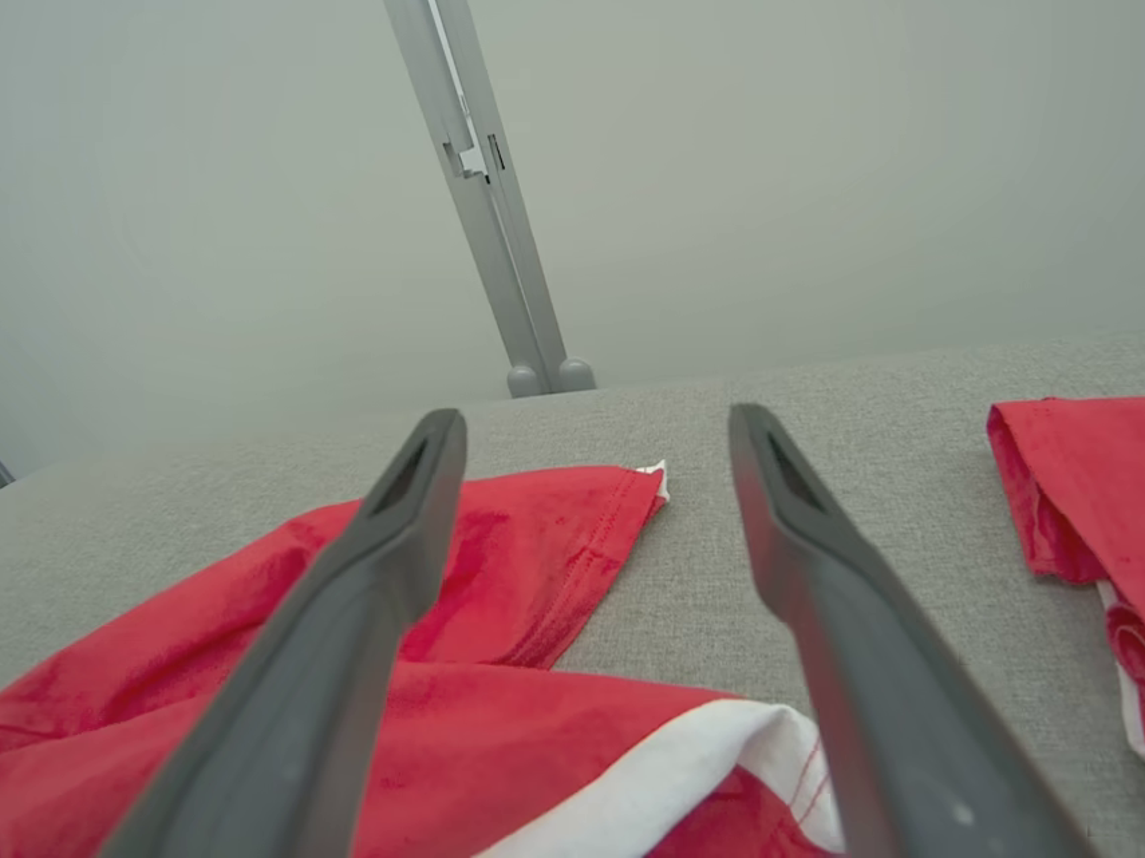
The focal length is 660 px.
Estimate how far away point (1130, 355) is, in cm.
35.2
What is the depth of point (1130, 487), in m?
0.232
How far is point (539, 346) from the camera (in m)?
0.778
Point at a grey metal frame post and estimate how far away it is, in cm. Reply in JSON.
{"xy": [547, 371], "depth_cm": 79.4}
